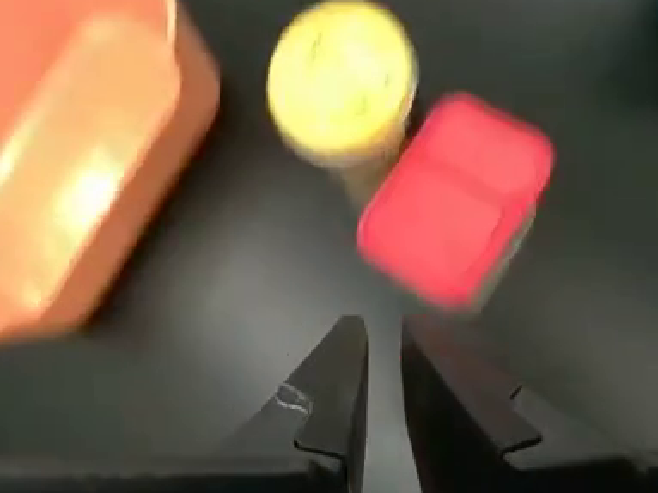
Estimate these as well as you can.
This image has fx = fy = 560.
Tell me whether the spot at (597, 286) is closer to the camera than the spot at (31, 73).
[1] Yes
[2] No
[1] Yes

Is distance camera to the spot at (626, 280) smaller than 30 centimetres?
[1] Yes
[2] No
[1] Yes

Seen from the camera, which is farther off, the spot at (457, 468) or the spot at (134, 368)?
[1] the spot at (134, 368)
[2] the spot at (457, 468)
[1] the spot at (134, 368)

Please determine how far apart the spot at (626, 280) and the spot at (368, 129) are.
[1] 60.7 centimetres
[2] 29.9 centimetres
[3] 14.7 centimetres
[3] 14.7 centimetres

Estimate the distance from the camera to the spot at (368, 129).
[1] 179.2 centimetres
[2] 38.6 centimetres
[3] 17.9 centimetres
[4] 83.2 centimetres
[3] 17.9 centimetres

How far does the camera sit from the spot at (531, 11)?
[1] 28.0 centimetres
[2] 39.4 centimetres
[1] 28.0 centimetres

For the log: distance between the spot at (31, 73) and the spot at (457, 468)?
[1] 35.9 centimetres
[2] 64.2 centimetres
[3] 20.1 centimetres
[1] 35.9 centimetres

